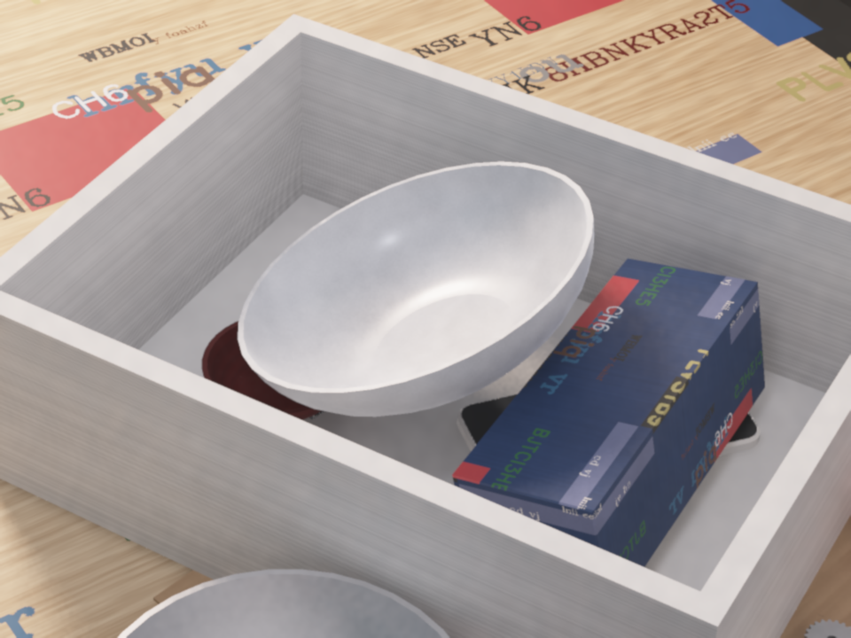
What distance separates the bowl located at (421, 290) from the camera? In cm, please. Number only. 109.0
Calculate the distance from the box located at (628, 409) to the bowl located at (421, 290). In cm, please. Number only. 17.1
What depth does the camera see the point at (187, 194) at? In cm, please. Number only. 109.5
